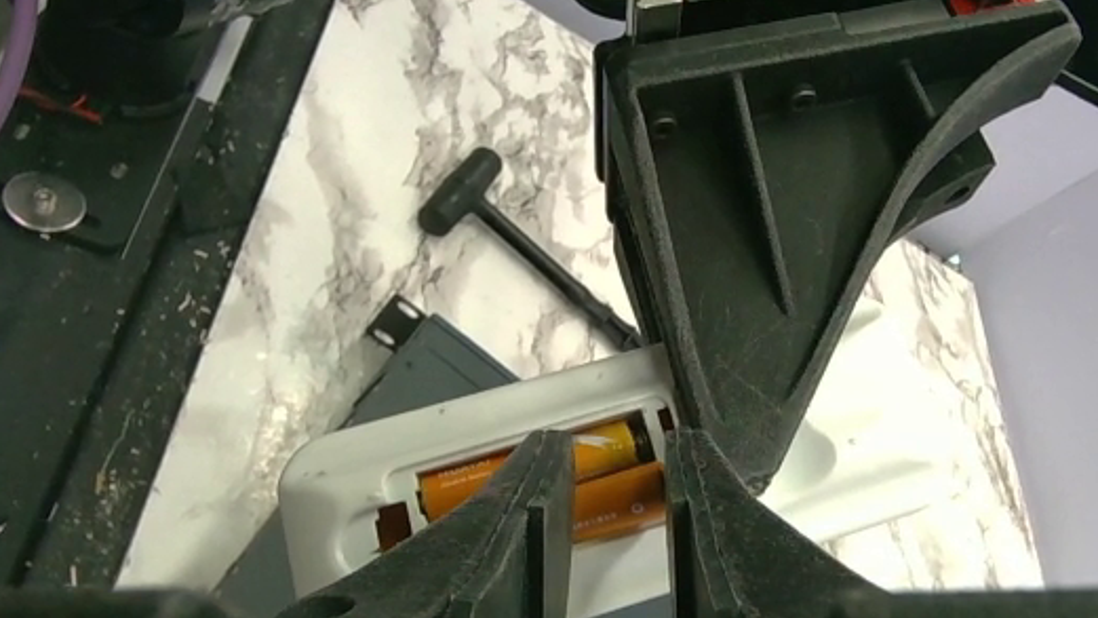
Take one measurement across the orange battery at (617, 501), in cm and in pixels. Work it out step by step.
Physical size: about 1.1 cm
Edges: (611, 474), (625, 532)
Size in pixels = sqrt((625 - 611)^2 + (532 - 474)^2) = 60 px
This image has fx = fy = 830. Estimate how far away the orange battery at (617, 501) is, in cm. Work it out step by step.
Distance = focal length * physical size / size in pixels = 830 * 1.1 / 60 = 15.2 cm
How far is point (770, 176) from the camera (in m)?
0.169
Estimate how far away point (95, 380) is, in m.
0.349
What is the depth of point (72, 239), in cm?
36.3
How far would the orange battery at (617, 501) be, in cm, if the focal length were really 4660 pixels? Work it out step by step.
Distance = focal length * physical size / size in pixels = 4660 * 1.1 / 60 = 85.4 cm
